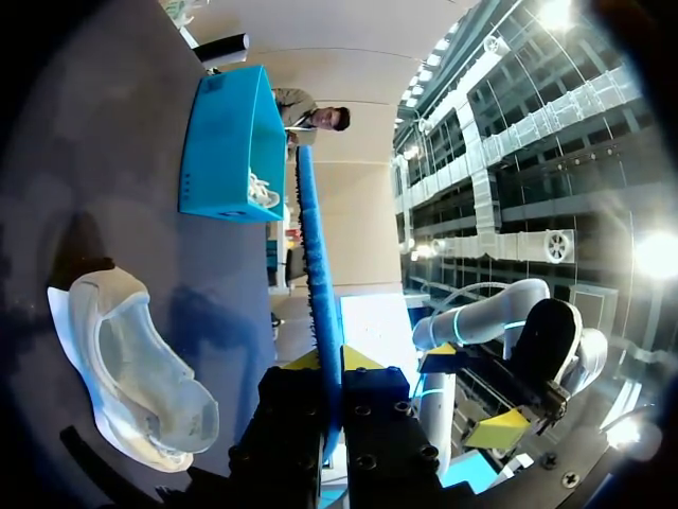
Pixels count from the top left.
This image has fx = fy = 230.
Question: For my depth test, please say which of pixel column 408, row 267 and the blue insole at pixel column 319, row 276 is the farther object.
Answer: Pixel column 408, row 267, by depth.

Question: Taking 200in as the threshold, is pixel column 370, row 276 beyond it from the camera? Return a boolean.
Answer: False

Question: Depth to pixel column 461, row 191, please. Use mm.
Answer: The camera is 5044mm from pixel column 461, row 191.

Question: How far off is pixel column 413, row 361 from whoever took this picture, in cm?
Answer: Maybe 171.7cm.

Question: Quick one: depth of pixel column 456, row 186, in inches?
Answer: It's 196.7in away.

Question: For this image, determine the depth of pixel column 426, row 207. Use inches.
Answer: Somewhere near 257.9in.

